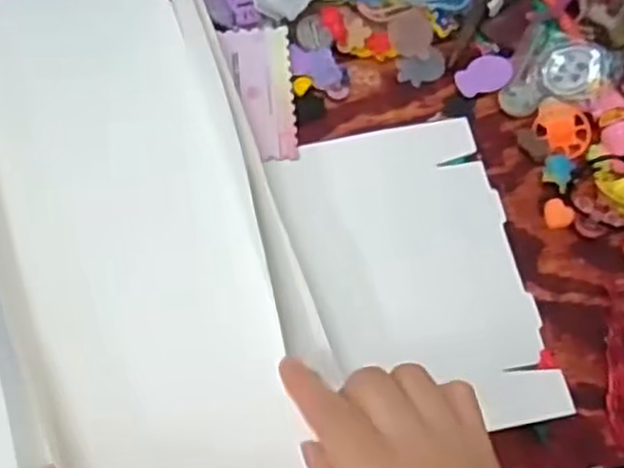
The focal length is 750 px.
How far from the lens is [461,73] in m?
0.490

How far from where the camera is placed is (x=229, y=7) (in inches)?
18.97

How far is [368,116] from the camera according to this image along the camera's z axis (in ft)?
1.547

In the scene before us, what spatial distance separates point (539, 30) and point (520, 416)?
0.789 feet

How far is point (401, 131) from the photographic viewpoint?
464 mm

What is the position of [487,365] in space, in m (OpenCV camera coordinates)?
(0.093, 0.072, 0.422)

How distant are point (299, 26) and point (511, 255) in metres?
0.189

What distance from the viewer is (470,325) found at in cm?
43.0

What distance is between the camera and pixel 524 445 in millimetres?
409

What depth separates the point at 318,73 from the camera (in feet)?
1.533

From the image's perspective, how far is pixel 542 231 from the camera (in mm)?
460

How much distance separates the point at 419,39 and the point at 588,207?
0.475 ft

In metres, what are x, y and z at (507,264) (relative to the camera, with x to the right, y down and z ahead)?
(0.109, 0.018, 0.447)

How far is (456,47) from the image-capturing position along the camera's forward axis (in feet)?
1.621

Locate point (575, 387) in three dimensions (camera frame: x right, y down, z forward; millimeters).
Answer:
(141, 85, 429)

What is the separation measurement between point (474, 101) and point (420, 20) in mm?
62
